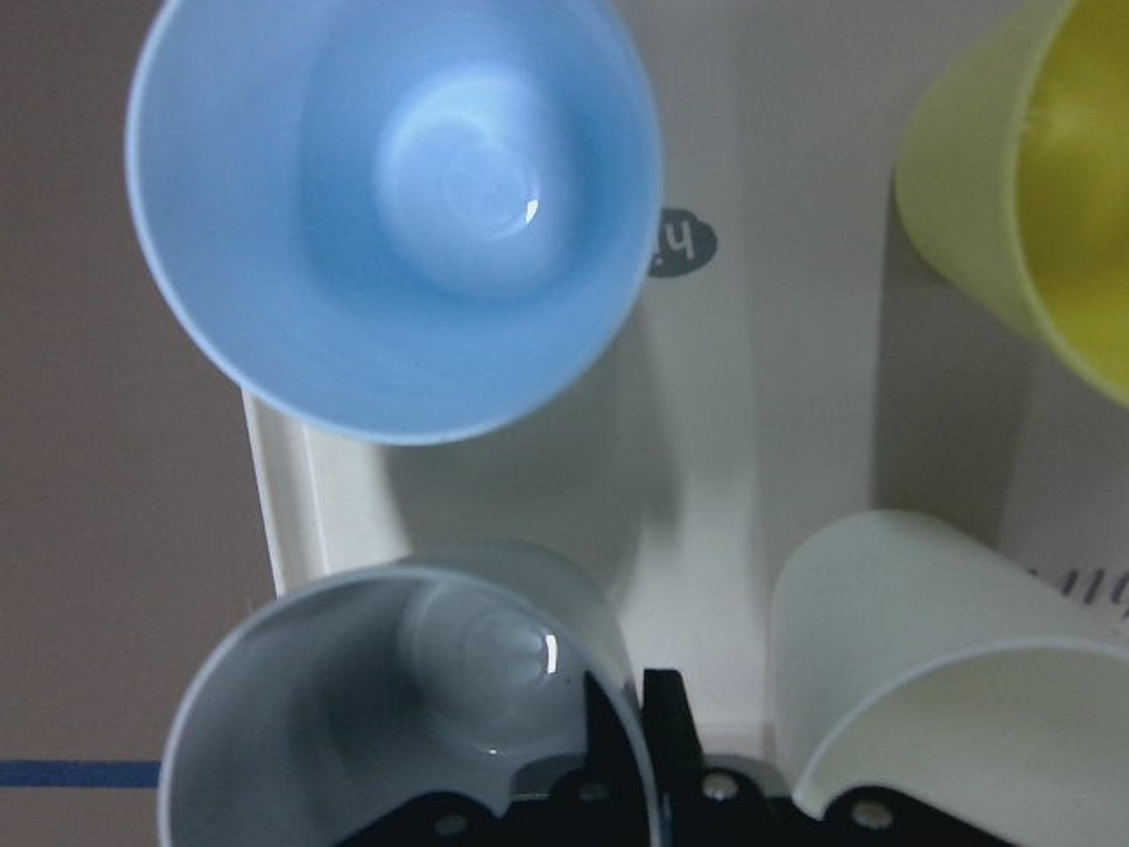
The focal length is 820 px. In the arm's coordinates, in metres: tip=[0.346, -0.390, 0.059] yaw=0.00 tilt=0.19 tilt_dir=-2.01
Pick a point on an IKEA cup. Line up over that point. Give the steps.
IKEA cup: at (394, 202)
Going straight down, the gripper lands at: (634, 572)
Gap right in the image ≈ -0.059 m
Gap up in the image ≈ 0.098 m
Image right, in the arm's axes = (cos(yaw), sin(yaw)) = (cos(0.00), sin(0.00)) = (1.000, 0.000)
Image up, in the arm's axes = (-sin(yaw), cos(yaw)) = (0.000, 1.000)
Move = gap right × image right + gap up × image up = -0.059 × (1.000, 0.000) + 0.098 × (0.000, 1.000) = (-0.059, 0.098) m
Target = tip + move = (0.346, -0.390) + (-0.059, 0.098) = (0.287, -0.292) m
Distance to move = √((-0.059)² + 0.098²) = 0.114 m
Lined up before moving (within 0.02 m)? 0.114 ≥ 0.02, so no
